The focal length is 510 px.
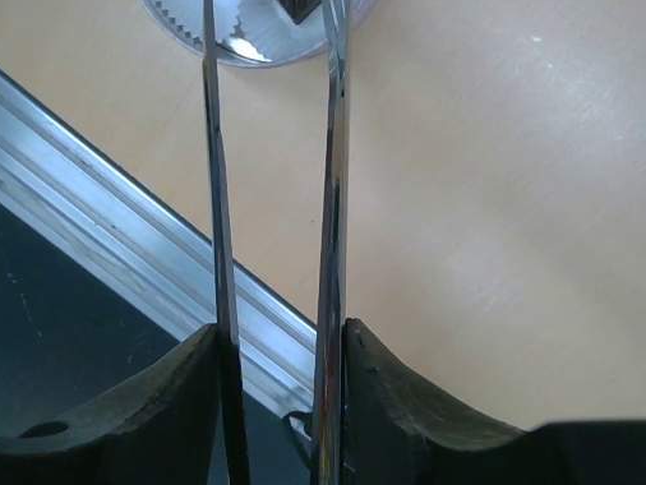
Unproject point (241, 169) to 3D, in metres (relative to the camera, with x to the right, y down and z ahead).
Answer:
(-0.056, -0.050, 0.345)

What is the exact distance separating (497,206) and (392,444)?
0.289 meters

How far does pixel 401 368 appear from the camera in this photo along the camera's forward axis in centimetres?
10.2

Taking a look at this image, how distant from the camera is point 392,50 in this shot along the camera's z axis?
0.999 ft

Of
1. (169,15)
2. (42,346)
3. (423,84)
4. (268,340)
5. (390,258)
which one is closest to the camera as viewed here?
(169,15)

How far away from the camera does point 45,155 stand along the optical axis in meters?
0.359

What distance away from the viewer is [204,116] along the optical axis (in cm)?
33.5

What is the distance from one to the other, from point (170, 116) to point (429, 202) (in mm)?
182

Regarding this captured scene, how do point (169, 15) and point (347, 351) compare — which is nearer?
point (347, 351)

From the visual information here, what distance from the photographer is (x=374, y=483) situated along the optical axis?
0.077m

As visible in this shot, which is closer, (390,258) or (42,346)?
(390,258)

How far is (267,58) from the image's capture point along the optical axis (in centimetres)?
28.2

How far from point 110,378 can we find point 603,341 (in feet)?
1.293

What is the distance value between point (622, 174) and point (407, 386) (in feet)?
0.930

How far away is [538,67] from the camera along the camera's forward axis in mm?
297

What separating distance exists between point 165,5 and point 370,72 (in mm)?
122

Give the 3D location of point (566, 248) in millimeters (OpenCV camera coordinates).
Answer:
(159, 4, 335)

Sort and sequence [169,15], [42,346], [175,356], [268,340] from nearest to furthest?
[175,356] < [169,15] < [268,340] < [42,346]

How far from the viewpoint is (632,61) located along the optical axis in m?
0.289

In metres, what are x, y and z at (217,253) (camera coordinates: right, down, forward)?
(-0.078, 0.008, 0.369)

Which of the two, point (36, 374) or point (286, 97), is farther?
point (36, 374)

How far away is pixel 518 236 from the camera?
33.7 cm

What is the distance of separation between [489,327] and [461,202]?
97 mm
